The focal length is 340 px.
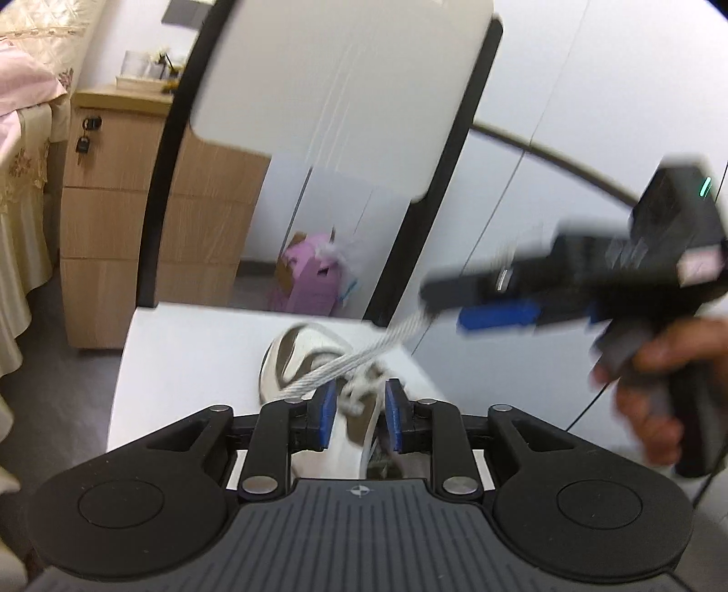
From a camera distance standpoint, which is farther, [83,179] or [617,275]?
[83,179]

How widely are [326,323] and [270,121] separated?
10.07 inches

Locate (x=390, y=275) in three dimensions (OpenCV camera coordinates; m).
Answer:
(0.043, -0.041, 0.473)

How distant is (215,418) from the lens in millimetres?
87

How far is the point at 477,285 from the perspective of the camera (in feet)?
0.45

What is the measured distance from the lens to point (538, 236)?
0.53m

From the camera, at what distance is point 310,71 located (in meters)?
0.29

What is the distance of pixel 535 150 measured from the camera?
0.52 metres

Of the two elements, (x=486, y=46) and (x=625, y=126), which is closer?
(x=486, y=46)

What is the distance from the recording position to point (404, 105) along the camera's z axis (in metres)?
0.35

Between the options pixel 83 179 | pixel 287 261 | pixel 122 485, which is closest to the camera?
pixel 122 485

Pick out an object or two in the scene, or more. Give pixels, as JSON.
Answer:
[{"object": "grey lace", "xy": [358, 359]}]

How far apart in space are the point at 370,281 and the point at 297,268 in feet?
0.63

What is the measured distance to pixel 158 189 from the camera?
276 millimetres

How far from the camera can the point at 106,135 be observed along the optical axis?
401mm

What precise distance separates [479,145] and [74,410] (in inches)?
40.00

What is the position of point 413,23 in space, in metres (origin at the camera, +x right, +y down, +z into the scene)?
(0.063, -0.328, 0.293)

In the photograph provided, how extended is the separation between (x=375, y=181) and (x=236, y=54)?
21.6 centimetres
